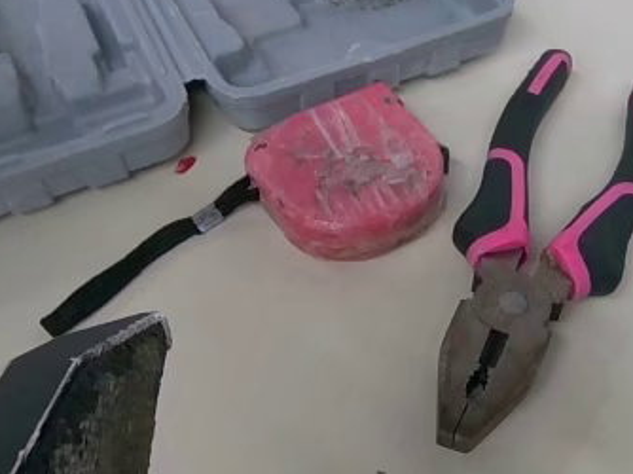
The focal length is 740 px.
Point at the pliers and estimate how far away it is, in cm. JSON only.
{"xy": [493, 347], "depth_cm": 19.9}
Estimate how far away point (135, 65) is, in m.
0.280
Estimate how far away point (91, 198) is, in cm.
25.2
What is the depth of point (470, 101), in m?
0.278
